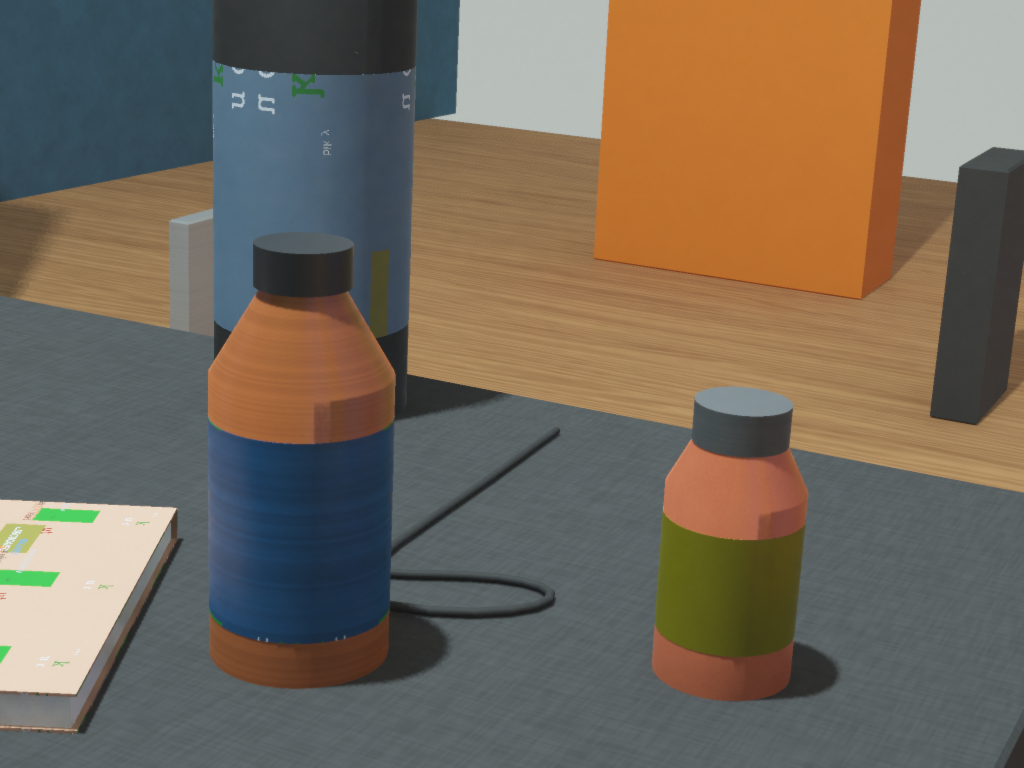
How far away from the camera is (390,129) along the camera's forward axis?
75.6 cm

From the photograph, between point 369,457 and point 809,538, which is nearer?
point 369,457

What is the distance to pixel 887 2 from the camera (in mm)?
3473

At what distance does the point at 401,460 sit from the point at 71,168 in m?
3.825

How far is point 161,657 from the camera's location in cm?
56.0

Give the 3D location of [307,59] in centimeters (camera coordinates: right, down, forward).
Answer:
(-8.4, -13.3, 73.0)

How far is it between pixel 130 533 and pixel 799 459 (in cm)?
29.8

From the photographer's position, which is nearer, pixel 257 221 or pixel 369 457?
pixel 369 457

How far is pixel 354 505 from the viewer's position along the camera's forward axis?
0.533 metres

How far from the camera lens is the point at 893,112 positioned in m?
3.622

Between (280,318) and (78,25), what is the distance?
400.9 cm

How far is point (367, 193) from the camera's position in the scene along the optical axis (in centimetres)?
75.6

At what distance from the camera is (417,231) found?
409.4 centimetres

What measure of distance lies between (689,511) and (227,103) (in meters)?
0.317

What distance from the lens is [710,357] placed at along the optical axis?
10.448ft

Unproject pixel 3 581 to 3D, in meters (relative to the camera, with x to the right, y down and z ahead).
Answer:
(-0.166, 0.064, 0.579)

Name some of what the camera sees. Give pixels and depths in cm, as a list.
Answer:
- bottle [300,475]: 52.3 cm

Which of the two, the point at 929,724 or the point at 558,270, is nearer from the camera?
the point at 929,724
